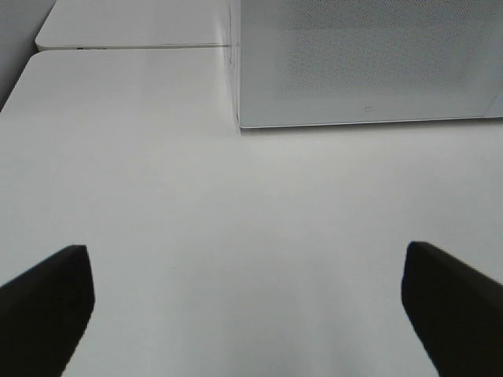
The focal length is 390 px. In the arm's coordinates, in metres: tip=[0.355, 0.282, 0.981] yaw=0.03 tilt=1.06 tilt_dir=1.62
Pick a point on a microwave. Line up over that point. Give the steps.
Microwave: pixel (313, 62)
Going straight down, the gripper lands: below the image
Error right in the image ≈ 0.068 m
Error up in the image ≈ 0.314 m
Image right, in the arm's axes = (cos(yaw), sin(yaw)) = (cos(0.03), sin(0.03)) = (1.000, 0.030)
Image up, in the arm's axes = (-sin(yaw), cos(yaw)) = (-0.030, 1.000)
Move = error right · image right + error up · image up = 0.068 · (1.000, 0.030) + 0.314 · (-0.030, 1.000) = (0.059, 0.316) m
Goal = tip + move = (0.355, 0.282) + (0.059, 0.316) = (0.414, 0.598) m
Distance to move = √(0.059² + 0.316²) = 0.321 m
Already lined up (within 0.02 m)? 0.321 ≥ 0.02, so no
